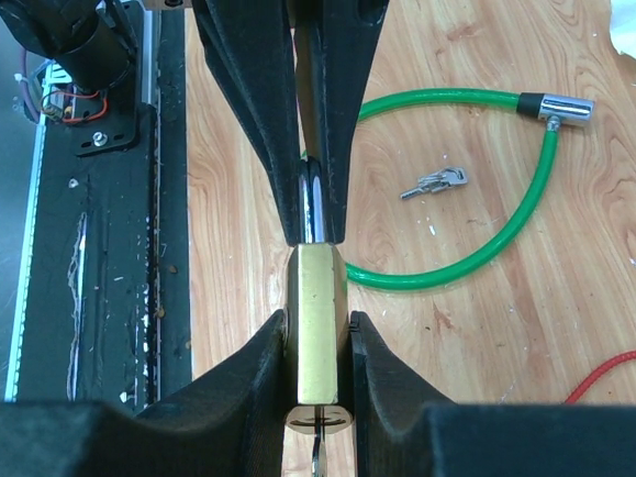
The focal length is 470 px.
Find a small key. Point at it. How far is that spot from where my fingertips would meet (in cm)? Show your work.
Where the fingertips would meet: pixel (322, 323), depth ≈ 14.9 cm
Small key: pixel (447, 178), depth ≈ 39.7 cm
Forward = object depth - fingertip depth = 39.7 - 14.9 = 24.8 cm
Right of the fingertips ≈ 9.5 cm
Down from the fingertips ≈ -8.8 cm
Distance = sqrt(forward^2 + right^2 + down^2) = sqrt(24.8^2 + 9.5^2 + (-8.8)^2) = 28.0 cm
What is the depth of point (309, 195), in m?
0.138
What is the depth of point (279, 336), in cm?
12.2
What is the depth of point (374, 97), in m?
0.445
